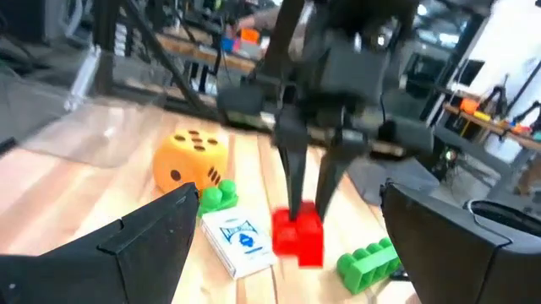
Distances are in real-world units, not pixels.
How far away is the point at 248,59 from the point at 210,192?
149.4 cm

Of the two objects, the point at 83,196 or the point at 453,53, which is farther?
the point at 453,53

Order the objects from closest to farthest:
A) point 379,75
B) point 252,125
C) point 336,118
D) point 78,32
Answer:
point 379,75 < point 336,118 < point 252,125 < point 78,32

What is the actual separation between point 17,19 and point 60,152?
3.974 m

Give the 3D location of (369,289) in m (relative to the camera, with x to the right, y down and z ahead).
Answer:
(0.129, 0.178, 0.350)

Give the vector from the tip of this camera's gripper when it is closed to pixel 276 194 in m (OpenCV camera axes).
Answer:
(0.003, 0.058, 0.369)

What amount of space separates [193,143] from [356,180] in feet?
1.203

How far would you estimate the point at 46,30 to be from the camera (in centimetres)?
317.7

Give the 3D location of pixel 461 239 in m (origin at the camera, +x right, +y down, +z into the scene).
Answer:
(0.048, 0.022, 0.067)

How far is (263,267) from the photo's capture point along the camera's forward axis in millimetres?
324

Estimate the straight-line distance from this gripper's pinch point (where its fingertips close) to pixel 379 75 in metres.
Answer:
0.120

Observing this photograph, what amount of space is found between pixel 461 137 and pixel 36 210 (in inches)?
160.16

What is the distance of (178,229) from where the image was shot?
0.087 m

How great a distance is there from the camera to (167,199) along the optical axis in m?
0.089

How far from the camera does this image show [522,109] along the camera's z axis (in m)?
3.234

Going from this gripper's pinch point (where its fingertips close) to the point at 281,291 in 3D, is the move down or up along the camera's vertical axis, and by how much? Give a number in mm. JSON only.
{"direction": "down", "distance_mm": 140}

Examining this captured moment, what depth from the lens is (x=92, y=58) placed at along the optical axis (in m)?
0.563

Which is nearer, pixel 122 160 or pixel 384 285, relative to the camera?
pixel 384 285

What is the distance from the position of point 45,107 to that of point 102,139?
0.256ft

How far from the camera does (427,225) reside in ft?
0.261

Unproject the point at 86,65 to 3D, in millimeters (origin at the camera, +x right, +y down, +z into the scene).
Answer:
(-371, -172, 556)

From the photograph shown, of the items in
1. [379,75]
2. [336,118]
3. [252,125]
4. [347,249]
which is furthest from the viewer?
[347,249]

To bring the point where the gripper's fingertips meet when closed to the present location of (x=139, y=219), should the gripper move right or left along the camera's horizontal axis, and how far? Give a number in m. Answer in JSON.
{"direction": "left", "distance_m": 0.045}

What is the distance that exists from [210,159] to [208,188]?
40 mm

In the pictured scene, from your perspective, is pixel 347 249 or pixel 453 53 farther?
pixel 453 53

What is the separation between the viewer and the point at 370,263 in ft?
1.125

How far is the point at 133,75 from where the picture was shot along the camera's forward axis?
0.613 metres
